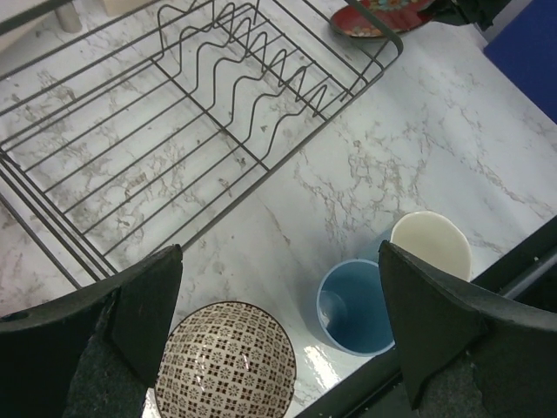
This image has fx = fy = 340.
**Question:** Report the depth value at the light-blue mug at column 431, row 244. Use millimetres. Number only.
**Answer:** 340

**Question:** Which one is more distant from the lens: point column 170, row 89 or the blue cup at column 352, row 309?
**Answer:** point column 170, row 89

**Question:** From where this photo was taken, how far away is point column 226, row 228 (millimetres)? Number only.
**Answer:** 386

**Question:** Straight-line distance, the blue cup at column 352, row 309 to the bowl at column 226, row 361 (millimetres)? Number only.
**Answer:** 138

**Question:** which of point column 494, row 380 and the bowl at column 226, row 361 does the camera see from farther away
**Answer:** bowl at column 226, row 361

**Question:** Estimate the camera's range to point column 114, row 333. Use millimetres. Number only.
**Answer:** 90

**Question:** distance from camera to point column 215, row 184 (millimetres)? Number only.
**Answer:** 401

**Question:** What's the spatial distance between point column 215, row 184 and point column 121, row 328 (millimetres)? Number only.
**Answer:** 316

